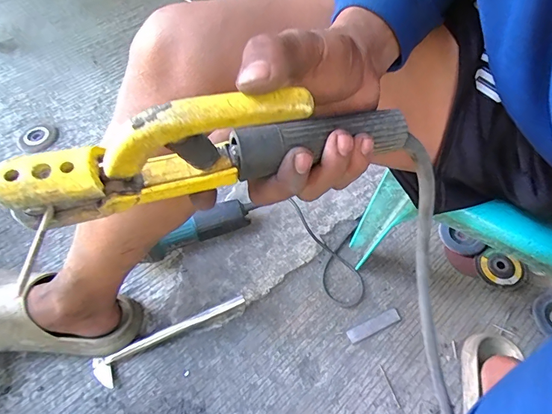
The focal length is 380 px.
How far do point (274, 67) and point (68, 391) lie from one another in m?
0.644

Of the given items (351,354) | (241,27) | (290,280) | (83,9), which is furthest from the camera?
(83,9)

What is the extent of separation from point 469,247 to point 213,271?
48.7cm

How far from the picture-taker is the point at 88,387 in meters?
0.616

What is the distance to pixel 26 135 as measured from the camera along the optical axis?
2.857ft

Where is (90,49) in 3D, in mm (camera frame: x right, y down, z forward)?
(-480, -411, 1024)

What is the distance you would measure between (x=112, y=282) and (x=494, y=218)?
52.4 cm

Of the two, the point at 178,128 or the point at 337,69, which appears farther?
the point at 337,69

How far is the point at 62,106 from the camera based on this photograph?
0.928m

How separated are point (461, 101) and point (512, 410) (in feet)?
0.912

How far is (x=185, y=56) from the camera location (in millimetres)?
299

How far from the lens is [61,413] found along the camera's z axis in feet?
1.963

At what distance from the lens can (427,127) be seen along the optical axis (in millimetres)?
373

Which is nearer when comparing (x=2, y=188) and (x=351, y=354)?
(x=2, y=188)

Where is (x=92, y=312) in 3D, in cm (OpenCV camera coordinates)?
(-27.2, 15.7, 58.7)

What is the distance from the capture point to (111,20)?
1.091 metres

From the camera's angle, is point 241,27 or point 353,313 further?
point 353,313

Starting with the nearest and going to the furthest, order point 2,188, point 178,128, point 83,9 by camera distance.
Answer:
1. point 178,128
2. point 2,188
3. point 83,9

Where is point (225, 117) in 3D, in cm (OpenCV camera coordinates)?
(-2.4, -4.2, 18.1)

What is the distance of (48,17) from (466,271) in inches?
48.64

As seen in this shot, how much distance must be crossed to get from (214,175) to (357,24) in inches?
5.73

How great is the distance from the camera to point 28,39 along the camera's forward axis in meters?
1.042

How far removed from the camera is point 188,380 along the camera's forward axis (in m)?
0.617
